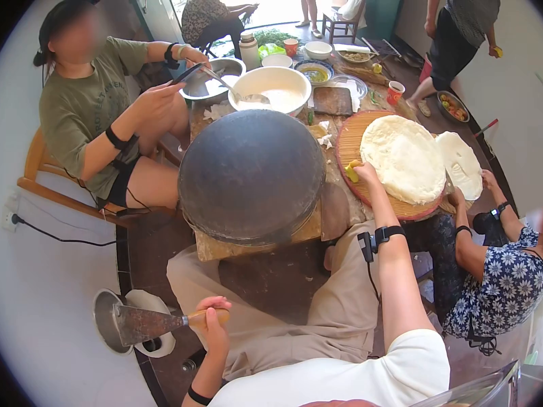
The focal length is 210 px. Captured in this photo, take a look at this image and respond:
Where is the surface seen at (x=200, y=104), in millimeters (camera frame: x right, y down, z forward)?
(-298, -408, 765)

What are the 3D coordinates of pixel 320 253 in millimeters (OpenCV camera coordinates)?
(233, 239, 956)

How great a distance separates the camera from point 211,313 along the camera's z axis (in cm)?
29.6

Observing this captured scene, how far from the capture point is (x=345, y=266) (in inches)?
19.83

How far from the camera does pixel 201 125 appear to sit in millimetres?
741

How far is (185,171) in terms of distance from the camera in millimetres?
503

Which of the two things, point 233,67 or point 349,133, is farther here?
point 233,67

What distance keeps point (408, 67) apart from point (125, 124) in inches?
90.23

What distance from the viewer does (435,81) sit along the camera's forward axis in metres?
0.80

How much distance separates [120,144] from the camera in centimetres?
41.8

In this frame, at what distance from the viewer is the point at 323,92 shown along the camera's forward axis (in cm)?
72.9

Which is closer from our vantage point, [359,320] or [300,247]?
[359,320]

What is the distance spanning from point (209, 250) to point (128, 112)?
428 mm

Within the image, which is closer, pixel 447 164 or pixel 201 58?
pixel 201 58

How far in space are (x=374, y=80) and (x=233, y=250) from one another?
0.87 m

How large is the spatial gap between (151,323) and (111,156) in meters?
0.39

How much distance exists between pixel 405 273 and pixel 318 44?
104.8 cm

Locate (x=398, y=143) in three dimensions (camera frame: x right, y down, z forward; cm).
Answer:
(42.6, -20.0, 59.3)

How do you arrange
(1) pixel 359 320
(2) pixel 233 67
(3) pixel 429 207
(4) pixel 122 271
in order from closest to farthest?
1. (1) pixel 359 320
2. (3) pixel 429 207
3. (2) pixel 233 67
4. (4) pixel 122 271

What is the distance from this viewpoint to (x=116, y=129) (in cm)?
37.9

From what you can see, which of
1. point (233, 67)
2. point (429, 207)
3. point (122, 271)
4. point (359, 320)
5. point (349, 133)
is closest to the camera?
point (359, 320)

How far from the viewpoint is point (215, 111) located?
28.90 inches

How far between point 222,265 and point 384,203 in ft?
2.65
